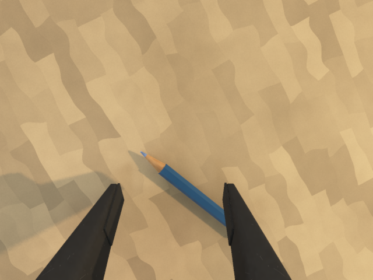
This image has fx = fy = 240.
direct distance the surface at column 294, row 14–the pencil at pixel column 187, row 188 (cm): 15
the surface at column 27, row 270 z-depth (cm): 17
spatial distance the surface at column 273, row 15 to the surface at column 27, row 270 (cm): 25
the pencil at pixel column 187, row 188 depth from viewpoint (cm): 17
depth of the surface at column 367, row 68 (cm): 18
the surface at column 299, row 140 range from camera (cm): 18
the surface at column 273, row 15 distance from viewpoint (cm): 17
